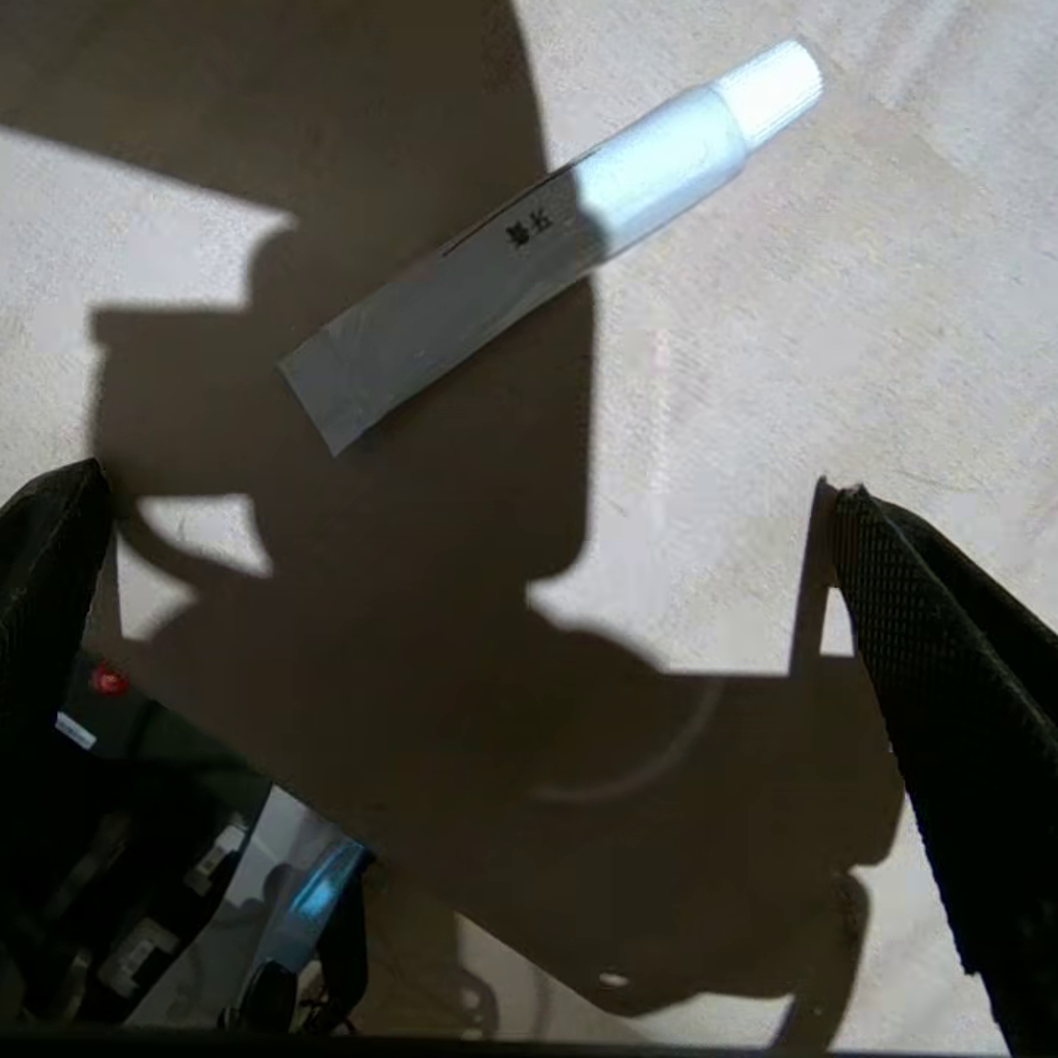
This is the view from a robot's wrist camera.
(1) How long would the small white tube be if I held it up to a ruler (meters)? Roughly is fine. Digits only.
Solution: 0.08
